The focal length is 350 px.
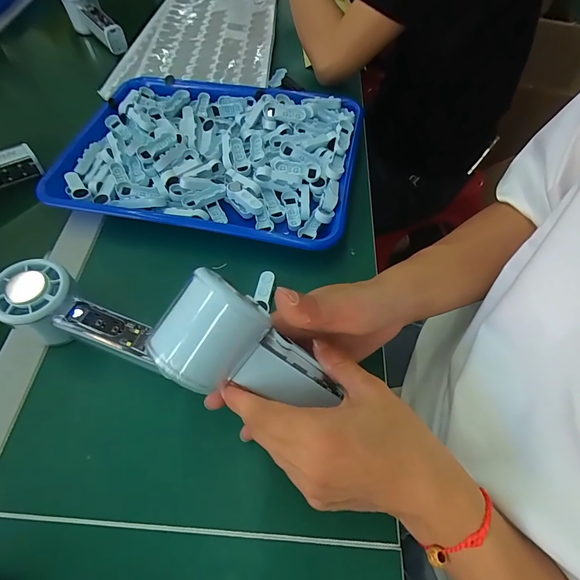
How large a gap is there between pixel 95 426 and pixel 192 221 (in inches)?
7.90

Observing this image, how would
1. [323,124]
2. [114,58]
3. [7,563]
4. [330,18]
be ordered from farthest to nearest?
[114,58]
[330,18]
[323,124]
[7,563]

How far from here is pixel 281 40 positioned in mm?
608

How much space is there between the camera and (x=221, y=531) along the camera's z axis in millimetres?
240

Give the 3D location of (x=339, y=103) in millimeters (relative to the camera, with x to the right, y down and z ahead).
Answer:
(63, -238, 450)

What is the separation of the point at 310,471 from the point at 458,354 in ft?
0.568

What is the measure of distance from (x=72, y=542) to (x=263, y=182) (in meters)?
0.346

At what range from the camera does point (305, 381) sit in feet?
0.762

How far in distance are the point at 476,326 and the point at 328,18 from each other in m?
0.452

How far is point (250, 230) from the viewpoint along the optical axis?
0.343 meters

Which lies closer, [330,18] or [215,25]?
[330,18]

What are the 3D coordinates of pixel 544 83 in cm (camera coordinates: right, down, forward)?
(97.7, -79.2, 135.0)

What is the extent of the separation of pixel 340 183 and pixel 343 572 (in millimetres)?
337

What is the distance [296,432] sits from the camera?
19.5cm

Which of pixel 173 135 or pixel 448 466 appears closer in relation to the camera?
pixel 448 466

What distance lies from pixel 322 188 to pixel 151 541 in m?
0.345

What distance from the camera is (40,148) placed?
2.512ft

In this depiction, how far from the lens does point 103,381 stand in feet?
1.028

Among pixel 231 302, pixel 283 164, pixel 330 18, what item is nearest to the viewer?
pixel 231 302

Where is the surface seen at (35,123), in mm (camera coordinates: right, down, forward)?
(-530, -346, 732)

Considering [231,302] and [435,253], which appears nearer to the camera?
[231,302]

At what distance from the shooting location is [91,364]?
1.039 ft

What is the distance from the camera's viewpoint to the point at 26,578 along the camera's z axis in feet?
0.735
